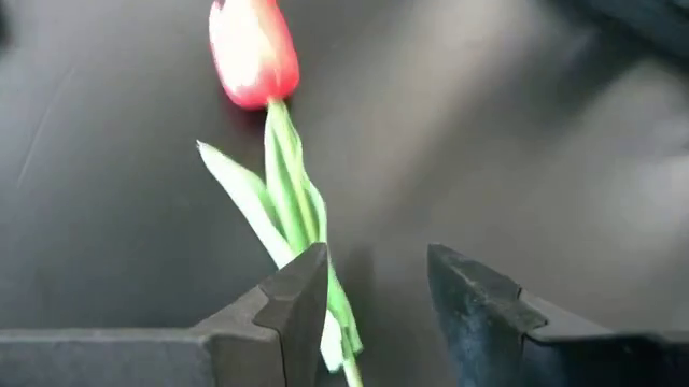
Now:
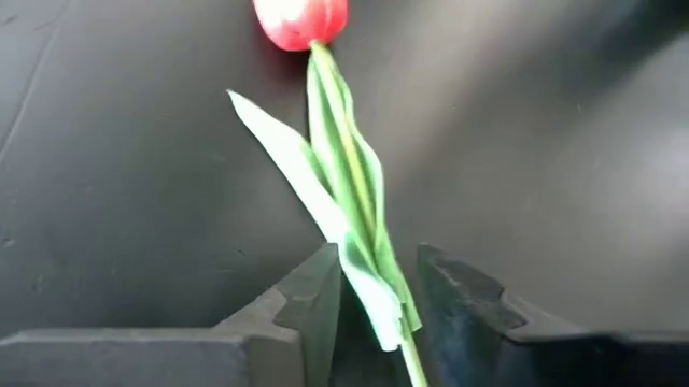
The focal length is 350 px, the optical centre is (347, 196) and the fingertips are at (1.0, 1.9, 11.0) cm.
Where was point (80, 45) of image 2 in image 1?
[74, 109]
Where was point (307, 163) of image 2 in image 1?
[261, 206]
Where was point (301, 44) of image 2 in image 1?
[258, 100]
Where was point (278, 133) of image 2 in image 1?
[240, 182]
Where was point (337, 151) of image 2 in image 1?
[288, 192]
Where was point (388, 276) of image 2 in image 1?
[331, 303]
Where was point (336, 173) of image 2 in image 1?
[287, 213]
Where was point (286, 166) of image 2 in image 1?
[246, 209]
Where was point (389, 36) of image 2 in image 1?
[346, 89]
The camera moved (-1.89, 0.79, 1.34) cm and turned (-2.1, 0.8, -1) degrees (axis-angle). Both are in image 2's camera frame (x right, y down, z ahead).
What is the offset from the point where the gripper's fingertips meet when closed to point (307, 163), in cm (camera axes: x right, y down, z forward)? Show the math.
In image 1: (261, 206)
Lens distortion: small
With the camera's turn undone = (261, 206) rotated by (2.1, -0.8, 1) degrees = (256, 192)
Shift in x = 256 - 307 = -51 px
Pixels from centre = 256 - 347 = -91 px
Depth = (focal length × move right - pixels from centre × move ahead) / shift = (350 × (-1.89) - (-91) × 1.34) / (-51) = (-661.5 - (-121.94)) / (-51) = -539.56 / (-51) = 10.6 cm
Right of the camera = (x - centre x) × depth / focal length = (307 - 347) × 10.6 / 350 = -1.2 cm
Down from the camera = (y - centre y) × depth / focal length = (163 - 196) × 10.6 / 350 = -1.0 cm
From the fingertips = (right, down, depth) - fingertips = (-1.2, -1.0, 10.6) - (1.0, 1.9, 11.0) = (-2.2, -2.9, -0.4) cm
Is that point where the fingertips would close? no
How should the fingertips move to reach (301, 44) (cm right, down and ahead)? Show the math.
In image 1: (258, 100)
Lens distortion: small
With the camera's turn undone = (258, 100) rotated by (2.1, -0.8, 1) degrees = (254, 84)
Shift in x = 254 - 301 = -47 px
Pixels from centre = 254 - 347 = -93 px
Depth = (focal length × move right - pixels from centre × move ahead) / shift = (350 × (-1.89) - (-93) × 1.34) / (-47) = (-661.5 - (-124.62)) / (-47) = -536.88 / (-47) = 11.4 cm
Right of the camera = (x - centre x) × depth / focal length = (301 - 347) × 11.4 / 350 = -1.5 cm
Down from the camera = (y - centre y) × depth / focal length = (44 - 196) × 11.4 / 350 = -5.0 cm
From the fingertips = (right, down, depth) - fingertips = (-1.5, -5.0, 11.4) - (1.0, 1.9, 11.0) = (-2.5, -6.9, 0.4) cm
Is that point where the fingertips would close? no
